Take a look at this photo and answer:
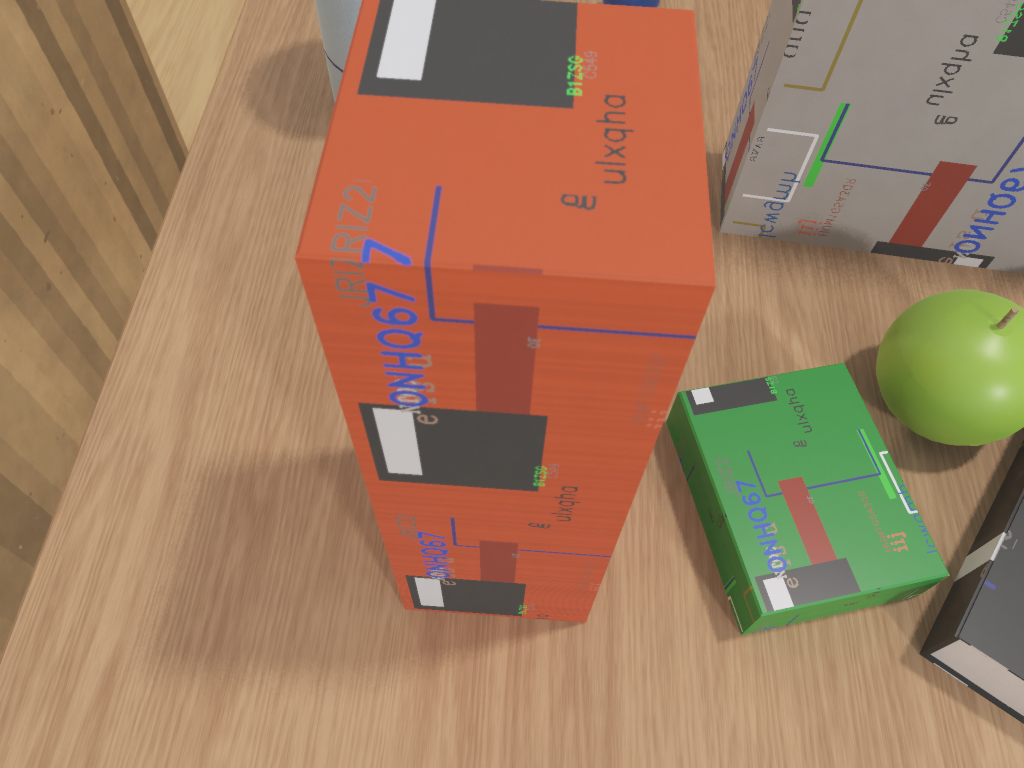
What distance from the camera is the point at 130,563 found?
0.305m

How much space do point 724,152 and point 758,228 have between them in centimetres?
5.3

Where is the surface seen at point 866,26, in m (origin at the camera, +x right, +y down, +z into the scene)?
(0.128, -0.129, 0.295)

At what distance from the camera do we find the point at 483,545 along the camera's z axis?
0.235 metres

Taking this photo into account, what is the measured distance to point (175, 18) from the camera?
1.549 meters

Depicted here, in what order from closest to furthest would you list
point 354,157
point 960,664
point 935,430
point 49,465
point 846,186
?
point 354,157 → point 960,664 → point 935,430 → point 846,186 → point 49,465

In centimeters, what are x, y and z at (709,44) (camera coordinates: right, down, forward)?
(11.3, -19.4, 46.9)

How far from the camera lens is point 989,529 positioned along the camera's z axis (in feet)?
1.013

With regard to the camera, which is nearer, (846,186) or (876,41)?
(876,41)

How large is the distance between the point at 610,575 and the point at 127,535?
0.183 meters

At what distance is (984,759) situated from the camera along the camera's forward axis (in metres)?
0.278

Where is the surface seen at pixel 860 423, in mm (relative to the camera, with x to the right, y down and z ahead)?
(133, 15, 313)

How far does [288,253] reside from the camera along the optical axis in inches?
15.07

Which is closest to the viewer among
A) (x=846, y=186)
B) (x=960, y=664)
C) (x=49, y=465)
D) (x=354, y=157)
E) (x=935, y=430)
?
(x=354, y=157)

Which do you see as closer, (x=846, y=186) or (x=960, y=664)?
(x=960, y=664)

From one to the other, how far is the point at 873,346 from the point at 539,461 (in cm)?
23.9

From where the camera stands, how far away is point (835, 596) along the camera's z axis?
27.8 centimetres

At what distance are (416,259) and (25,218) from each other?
0.883m

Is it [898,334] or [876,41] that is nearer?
[876,41]

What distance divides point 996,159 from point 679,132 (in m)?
0.259

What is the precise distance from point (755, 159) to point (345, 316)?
0.266 m

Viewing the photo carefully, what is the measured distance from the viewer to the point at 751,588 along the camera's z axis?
27.9 cm

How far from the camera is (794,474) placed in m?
0.301
